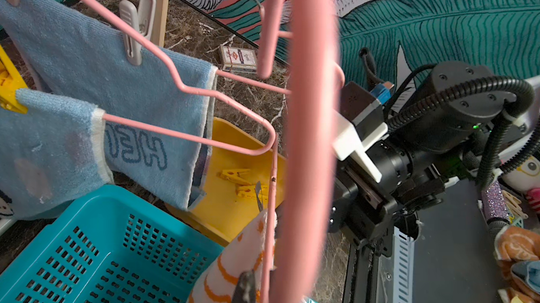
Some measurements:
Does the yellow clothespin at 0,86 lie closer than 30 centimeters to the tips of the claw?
yes

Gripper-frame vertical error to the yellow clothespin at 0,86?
up: 3.8 centimeters

